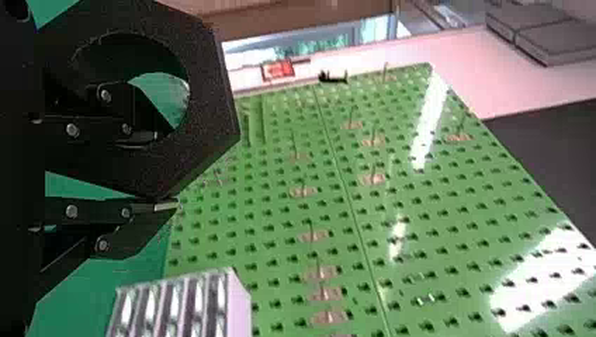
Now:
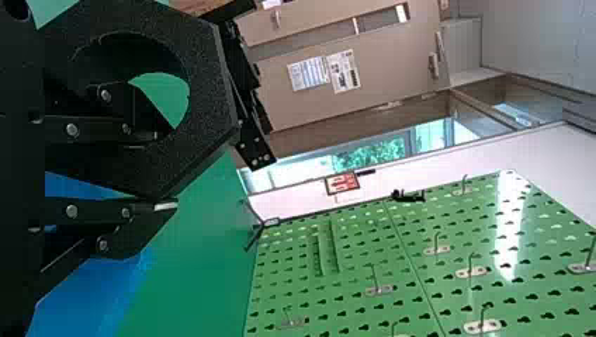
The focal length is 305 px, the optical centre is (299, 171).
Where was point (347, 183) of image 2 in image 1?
[283, 70]
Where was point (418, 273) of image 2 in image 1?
[331, 143]
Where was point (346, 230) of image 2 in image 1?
[275, 110]
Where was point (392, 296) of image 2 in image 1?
[308, 160]
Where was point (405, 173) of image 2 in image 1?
[337, 63]
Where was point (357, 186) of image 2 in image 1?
[292, 73]
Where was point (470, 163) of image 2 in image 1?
[396, 56]
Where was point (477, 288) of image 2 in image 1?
[375, 153]
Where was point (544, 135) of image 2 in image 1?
[464, 36]
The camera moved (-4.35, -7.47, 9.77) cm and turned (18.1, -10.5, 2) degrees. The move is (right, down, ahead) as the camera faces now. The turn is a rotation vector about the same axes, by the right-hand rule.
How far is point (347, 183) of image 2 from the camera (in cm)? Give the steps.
Same point in image 1: (283, 70)
Lens distortion: small
Without the rotation = (283, 70) rotated by (-18.1, 10.5, -2) degrees = (337, 169)
Parallax in y = 169 - 183 = -14 px
Pixels from centre = 169 - 171 = -2 px
Depth = (focal length * move down - pixels from centre * move ahead) / parallax = (305 * (-7.47) - (-2) * 9.77) / (-14) = (-2278.35 - (-19.54)) / (-14) = -2258.81 / (-14) = 161.3 cm
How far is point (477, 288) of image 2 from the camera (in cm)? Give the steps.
Same point in image 1: (375, 153)
Lens distortion: small
Without the rotation = (375, 153) rotated by (-18.1, 10.5, -2) degrees = (443, 249)
Parallax in y = 249 - 288 = -39 px
Pixels from centre = 249 - 171 = 78 px
Depth = (focal length * move down - pixels from centre * move ahead) / parallax = (305 * (-7.47) - 78 * 9.77) / (-39) = (-2278.35 - 762.06) / (-39) = -3040.41 / (-39) = 78.0 cm
